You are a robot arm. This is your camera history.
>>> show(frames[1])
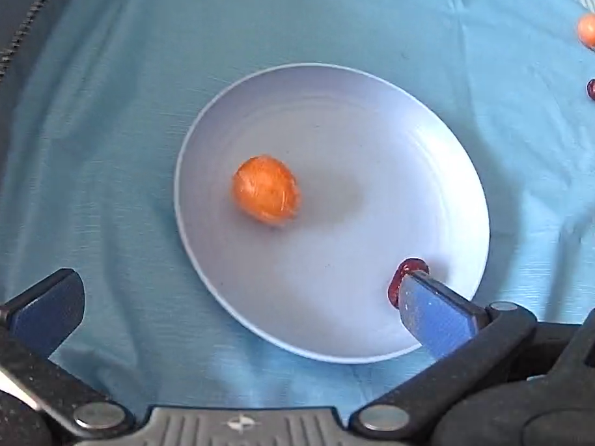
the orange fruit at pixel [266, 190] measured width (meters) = 0.042
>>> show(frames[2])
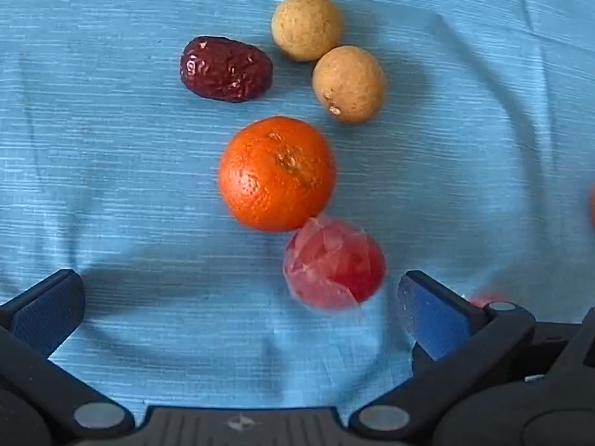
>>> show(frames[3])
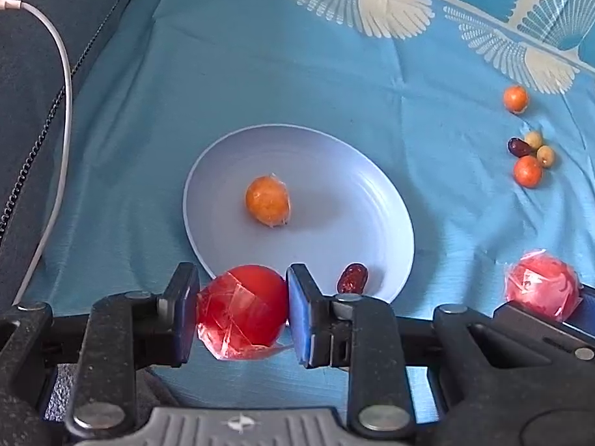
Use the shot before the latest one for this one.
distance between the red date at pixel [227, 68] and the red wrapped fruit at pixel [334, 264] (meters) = 0.073
